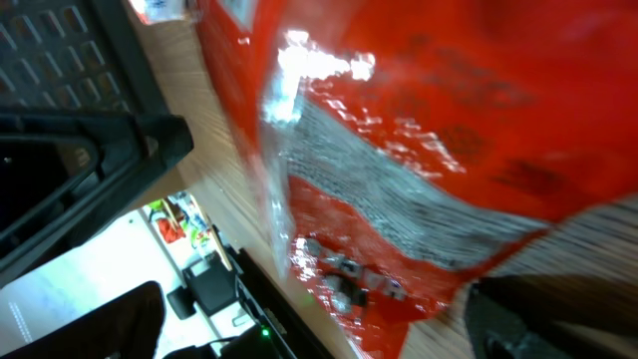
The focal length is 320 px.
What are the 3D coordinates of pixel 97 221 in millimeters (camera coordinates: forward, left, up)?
(144, 98, -19)

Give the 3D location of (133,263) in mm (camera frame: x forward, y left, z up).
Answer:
(2241, 1276, -591)

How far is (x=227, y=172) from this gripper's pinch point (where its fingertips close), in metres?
0.231

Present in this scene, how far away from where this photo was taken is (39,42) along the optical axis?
13.37 inches

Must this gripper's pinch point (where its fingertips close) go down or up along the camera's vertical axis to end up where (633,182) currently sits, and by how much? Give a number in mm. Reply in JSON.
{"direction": "up", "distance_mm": 34}

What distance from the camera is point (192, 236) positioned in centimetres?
210.3

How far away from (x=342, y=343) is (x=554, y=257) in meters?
0.213

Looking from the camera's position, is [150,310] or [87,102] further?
[87,102]

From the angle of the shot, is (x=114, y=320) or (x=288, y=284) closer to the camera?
(x=114, y=320)

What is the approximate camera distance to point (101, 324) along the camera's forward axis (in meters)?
0.068

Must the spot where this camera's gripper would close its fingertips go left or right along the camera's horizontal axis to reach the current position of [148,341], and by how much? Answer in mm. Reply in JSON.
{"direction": "left", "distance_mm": 45}

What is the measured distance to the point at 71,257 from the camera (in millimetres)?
2132

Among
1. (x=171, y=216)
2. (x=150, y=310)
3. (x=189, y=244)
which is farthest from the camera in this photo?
(x=189, y=244)

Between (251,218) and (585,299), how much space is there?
0.902 ft

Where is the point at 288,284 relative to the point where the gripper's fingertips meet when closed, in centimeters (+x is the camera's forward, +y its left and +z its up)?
(22.3, 2.7, -6.9)

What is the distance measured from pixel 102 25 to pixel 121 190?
0.329m

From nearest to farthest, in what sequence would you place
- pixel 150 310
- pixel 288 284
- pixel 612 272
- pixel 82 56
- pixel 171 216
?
pixel 612 272, pixel 150 310, pixel 288 284, pixel 82 56, pixel 171 216

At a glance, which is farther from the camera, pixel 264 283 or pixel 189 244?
pixel 189 244

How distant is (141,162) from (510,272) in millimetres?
142

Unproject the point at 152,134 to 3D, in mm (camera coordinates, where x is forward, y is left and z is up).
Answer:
(139, 71, 19)

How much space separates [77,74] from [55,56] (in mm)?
25

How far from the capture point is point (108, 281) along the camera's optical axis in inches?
86.71

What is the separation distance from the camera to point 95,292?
7.166 ft

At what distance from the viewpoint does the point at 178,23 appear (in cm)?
21.7

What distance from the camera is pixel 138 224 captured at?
2232 millimetres

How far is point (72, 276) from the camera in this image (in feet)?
7.015

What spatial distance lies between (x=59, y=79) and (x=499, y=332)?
46.2cm
